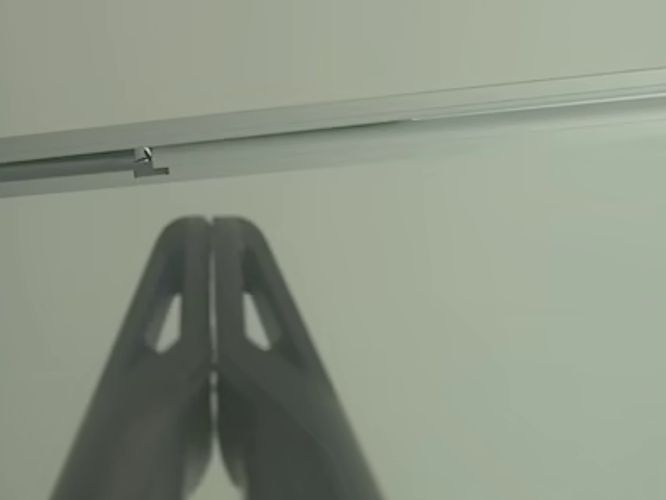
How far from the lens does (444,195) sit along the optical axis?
63.1 centimetres

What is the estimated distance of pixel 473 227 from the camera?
649 millimetres

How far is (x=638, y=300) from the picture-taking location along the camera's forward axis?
71.1cm

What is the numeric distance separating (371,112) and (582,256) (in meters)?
0.219

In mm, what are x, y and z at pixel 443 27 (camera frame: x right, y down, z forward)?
(72, -147, 548)

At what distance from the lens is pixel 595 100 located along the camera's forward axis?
60.0 centimetres

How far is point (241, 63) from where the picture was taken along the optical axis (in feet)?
1.757

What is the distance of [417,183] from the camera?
62.6 cm

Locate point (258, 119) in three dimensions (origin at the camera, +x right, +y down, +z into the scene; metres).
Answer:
(-0.051, -0.090, 0.560)

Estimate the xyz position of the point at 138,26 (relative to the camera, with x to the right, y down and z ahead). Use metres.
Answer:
(-0.124, -0.144, 0.513)

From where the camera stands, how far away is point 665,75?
59.8cm

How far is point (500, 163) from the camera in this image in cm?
61.6

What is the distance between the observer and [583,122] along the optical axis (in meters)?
0.610
